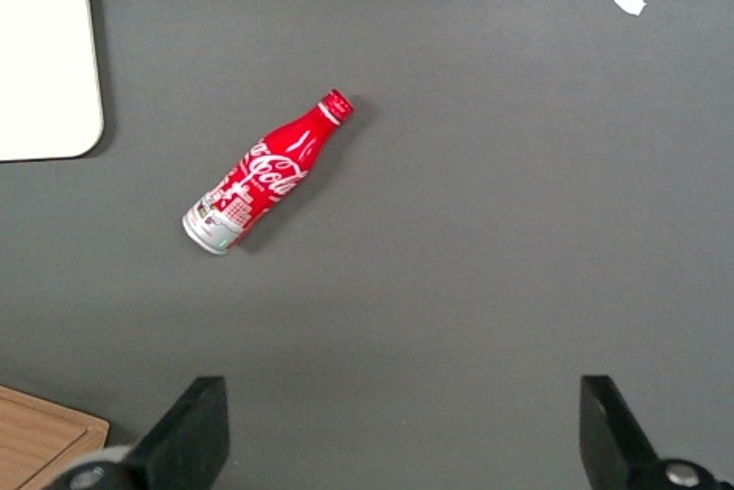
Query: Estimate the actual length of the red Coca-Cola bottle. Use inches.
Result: close to 7.2 in
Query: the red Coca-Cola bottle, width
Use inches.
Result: About 2.0 in, judging by the image.
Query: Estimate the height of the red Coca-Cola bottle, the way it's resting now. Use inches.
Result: I'd say 2.7 in.
